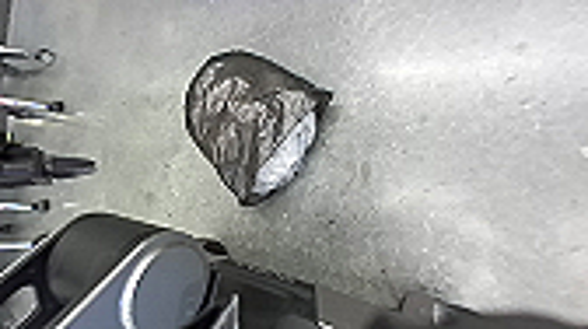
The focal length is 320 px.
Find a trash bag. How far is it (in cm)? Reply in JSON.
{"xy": [257, 106], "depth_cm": 69.7}
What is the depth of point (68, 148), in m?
1.506
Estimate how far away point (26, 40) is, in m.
1.905
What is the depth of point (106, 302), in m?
0.294
